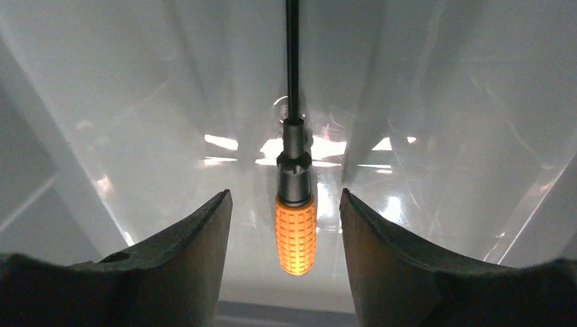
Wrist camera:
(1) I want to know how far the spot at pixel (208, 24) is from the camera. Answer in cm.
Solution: 11.4
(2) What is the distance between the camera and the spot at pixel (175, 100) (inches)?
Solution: 5.4
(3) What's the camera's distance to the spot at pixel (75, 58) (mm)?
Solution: 128
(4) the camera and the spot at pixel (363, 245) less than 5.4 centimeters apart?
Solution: No
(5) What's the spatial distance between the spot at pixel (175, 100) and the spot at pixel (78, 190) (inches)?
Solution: 3.5
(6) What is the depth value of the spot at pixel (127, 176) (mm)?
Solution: 171
